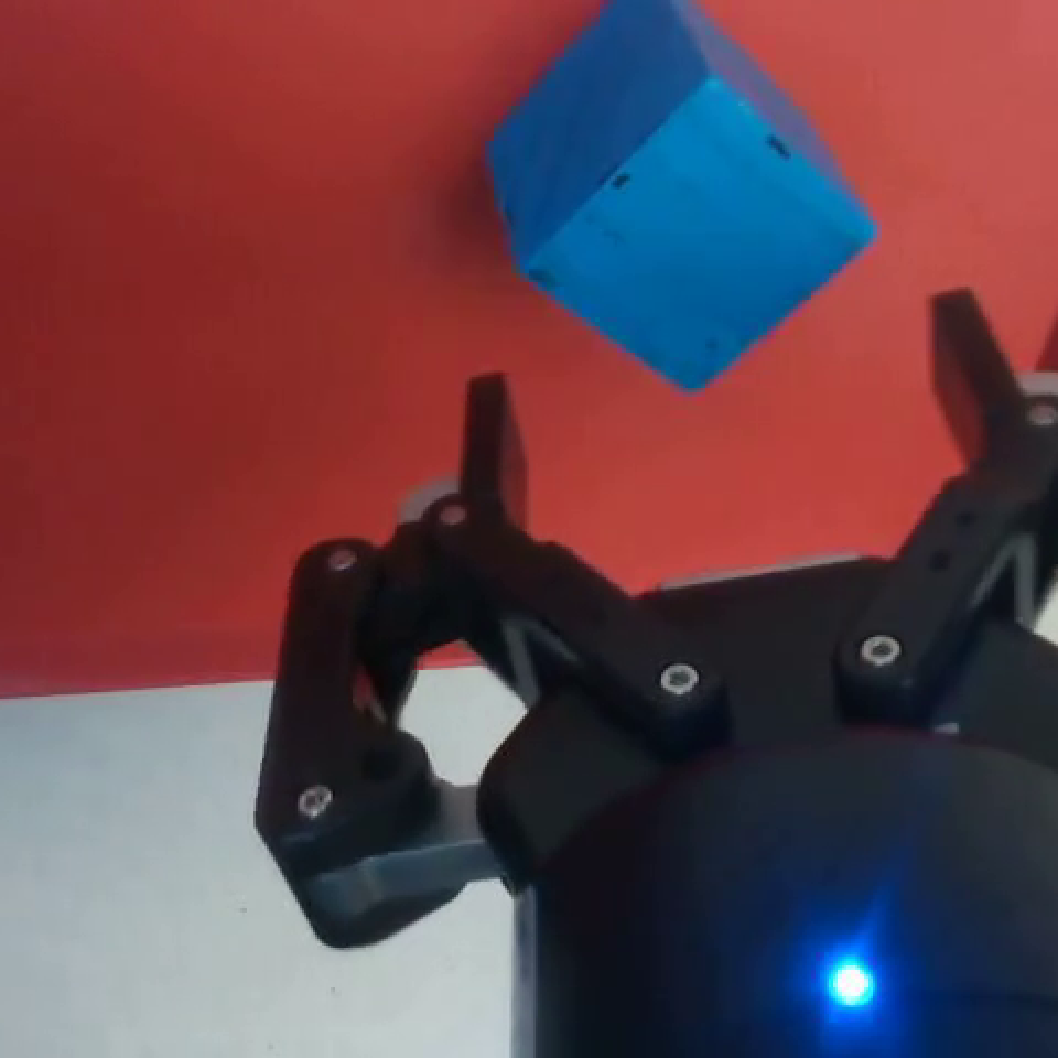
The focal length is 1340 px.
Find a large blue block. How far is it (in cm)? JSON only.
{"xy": [677, 195], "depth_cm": 24.4}
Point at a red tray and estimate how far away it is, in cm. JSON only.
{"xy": [89, 333], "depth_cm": 30.7}
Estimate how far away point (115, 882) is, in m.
0.457
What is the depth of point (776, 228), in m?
0.252
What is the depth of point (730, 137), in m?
0.238
